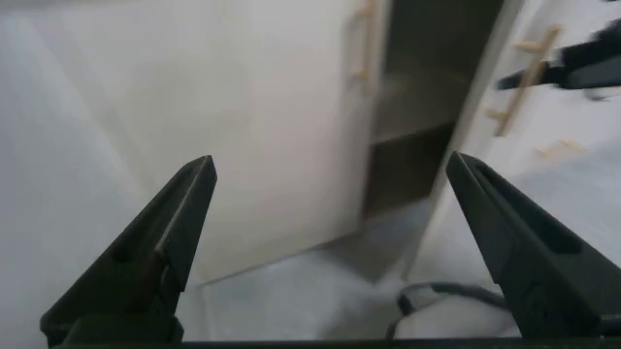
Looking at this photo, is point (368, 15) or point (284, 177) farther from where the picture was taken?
point (284, 177)
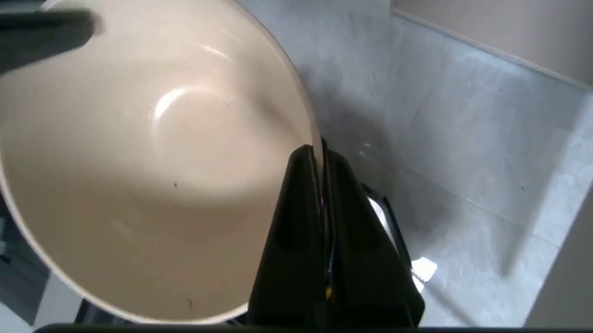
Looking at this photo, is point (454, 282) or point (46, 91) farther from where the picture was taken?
point (454, 282)
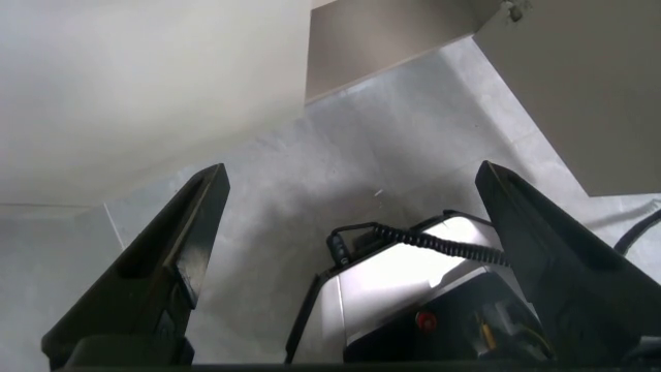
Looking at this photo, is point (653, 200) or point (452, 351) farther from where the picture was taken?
point (653, 200)
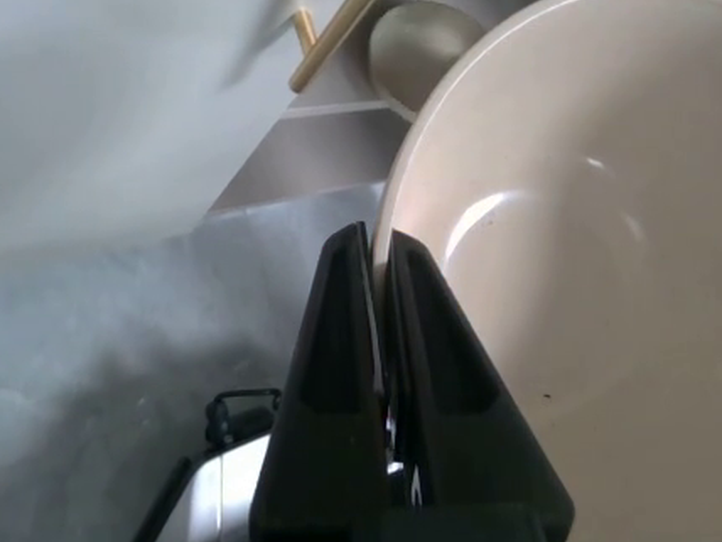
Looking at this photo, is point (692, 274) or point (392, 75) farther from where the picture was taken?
point (392, 75)
